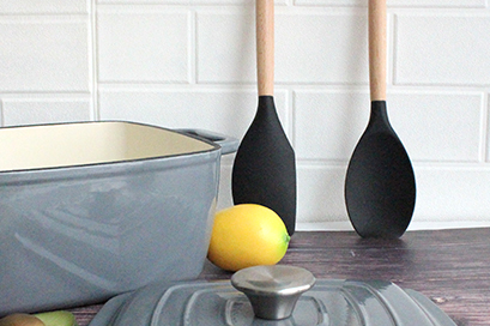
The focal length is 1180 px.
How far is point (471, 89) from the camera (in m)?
1.23
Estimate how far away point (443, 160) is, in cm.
124.8
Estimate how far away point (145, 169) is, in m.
0.91
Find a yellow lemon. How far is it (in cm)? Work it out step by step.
Position in the image: (247, 237)
Endpoints: (211, 243), (288, 231)
Apparent size = √((288 - 211)² + (243 - 231)²) = 78 px
Physical size ≈ 6.8 cm
Distance = focal length × physical size / apparent size = 1180 × 6.8 / 78 = 102.9 cm
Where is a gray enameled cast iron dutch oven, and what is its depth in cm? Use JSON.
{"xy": [46, 211], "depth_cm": 87.3}
